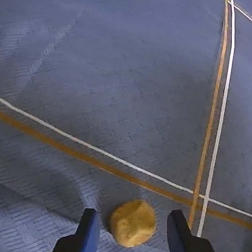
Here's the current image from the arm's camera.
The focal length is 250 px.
Relative to the camera, the tabletop at (x=45, y=66) sits at a depth of 5.7 inches.
The small yellowish fruit at (x=132, y=223) is approximately 1.0 inches in width.
In this image, the depth of the small yellowish fruit at (x=132, y=223) is roughly 5.0 inches.
